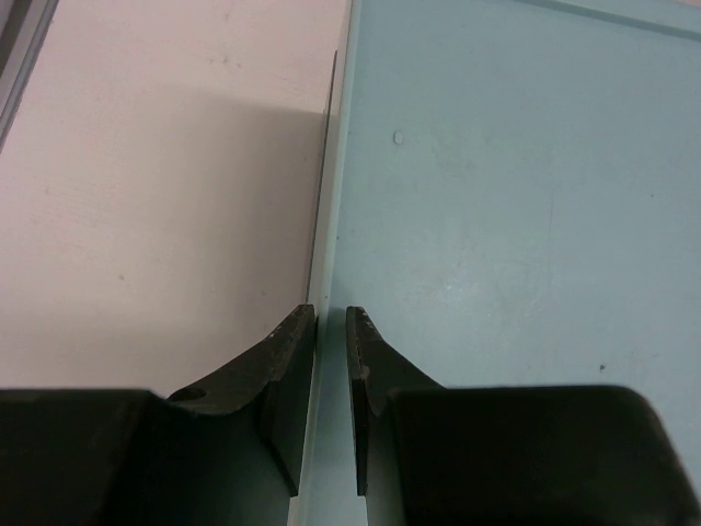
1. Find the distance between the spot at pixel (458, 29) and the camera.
171 mm.
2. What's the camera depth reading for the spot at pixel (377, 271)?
156 mm.
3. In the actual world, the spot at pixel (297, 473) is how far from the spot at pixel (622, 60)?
206 mm.
